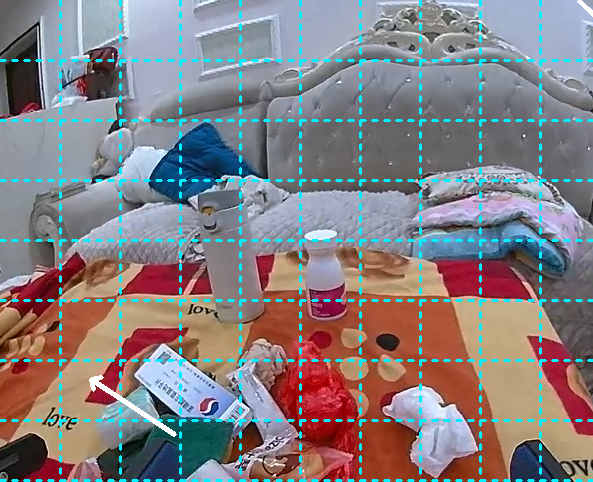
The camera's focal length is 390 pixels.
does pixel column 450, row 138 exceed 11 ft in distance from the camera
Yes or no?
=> no
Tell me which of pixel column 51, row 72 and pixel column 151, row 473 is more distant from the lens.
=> pixel column 51, row 72
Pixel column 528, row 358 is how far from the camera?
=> 1.2 ft
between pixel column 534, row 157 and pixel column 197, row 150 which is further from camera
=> pixel column 197, row 150
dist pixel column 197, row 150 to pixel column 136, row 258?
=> 2.3 ft
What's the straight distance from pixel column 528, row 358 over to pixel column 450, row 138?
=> 4.2 ft
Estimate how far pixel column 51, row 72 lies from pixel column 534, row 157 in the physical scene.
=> 9.7 ft
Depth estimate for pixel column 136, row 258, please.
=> 4.5 ft
